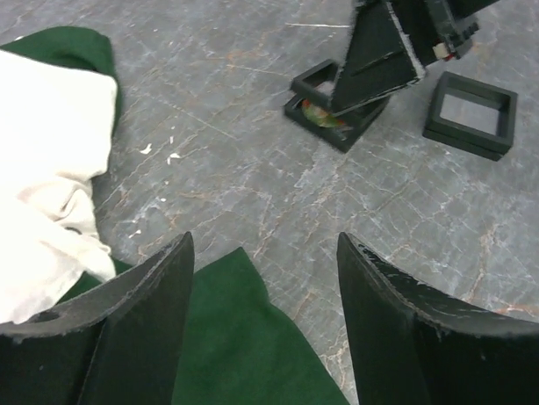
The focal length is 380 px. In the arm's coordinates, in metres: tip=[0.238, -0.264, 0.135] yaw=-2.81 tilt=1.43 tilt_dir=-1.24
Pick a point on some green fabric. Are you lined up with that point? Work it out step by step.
Green fabric: pixel (250, 365)
Spot straight below the gripper: (263, 315)
Error right in the image ≈ -0.008 m
Error up in the image ≈ -0.031 m
Image right, in the arm's axes = (cos(yaw), sin(yaw)) = (cos(-2.81), sin(-2.81)) = (-0.946, -0.326)
Image up, in the arm's axes = (-sin(yaw), cos(yaw)) = (0.326, -0.946)
Move = error right × image right + error up × image up = -0.008 × (-0.946, -0.326) + (-0.031) × (0.326, -0.946) = (-0.003, 0.032) m
Target = tip + move = (0.238, -0.264) + (-0.003, 0.032) = (0.235, -0.232) m
Distance to move = √((-0.003)² + 0.032²) = 0.032 m
Lined up (within 0.02 m)? 0.032 ≥ 0.02, so no
